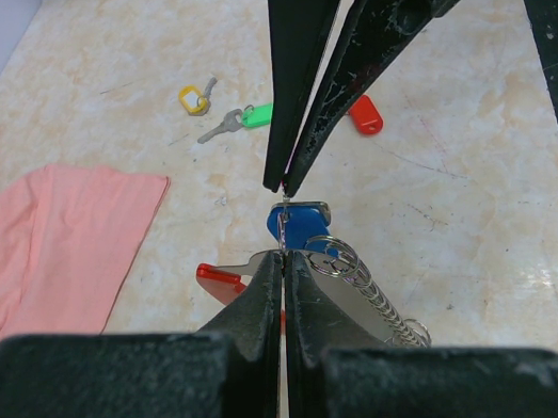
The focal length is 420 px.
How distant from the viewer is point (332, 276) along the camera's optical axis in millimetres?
159

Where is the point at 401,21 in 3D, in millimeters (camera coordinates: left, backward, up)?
(-29, -97, 44)

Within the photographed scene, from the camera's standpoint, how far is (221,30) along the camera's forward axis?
497 millimetres

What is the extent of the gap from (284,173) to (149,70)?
1.387 ft

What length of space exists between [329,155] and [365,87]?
0.792ft

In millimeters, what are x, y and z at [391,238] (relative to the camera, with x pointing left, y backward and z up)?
(-80, -299, -21)

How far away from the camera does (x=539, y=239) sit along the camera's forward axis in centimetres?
26.5

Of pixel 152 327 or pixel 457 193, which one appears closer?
pixel 457 193

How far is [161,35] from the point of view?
0.536 meters

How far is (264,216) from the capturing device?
34.5 centimetres

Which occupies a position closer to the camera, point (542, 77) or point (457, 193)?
point (457, 193)

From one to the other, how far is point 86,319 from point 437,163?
1.022 ft

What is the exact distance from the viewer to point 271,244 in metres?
0.329

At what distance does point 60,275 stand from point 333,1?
366mm

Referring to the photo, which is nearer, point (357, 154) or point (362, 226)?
point (362, 226)

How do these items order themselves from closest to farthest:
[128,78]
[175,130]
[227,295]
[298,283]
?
[298,283] → [227,295] → [175,130] → [128,78]

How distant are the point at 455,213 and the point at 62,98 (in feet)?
1.642

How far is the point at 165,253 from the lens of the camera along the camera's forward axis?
0.360m

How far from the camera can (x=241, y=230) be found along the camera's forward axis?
345mm

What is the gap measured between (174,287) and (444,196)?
0.726ft

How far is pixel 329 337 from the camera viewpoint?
79 mm

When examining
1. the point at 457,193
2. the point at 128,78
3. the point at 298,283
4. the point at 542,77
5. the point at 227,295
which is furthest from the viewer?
the point at 128,78

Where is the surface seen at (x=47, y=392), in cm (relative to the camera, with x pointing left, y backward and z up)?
(1.8, -3.2, -1.4)
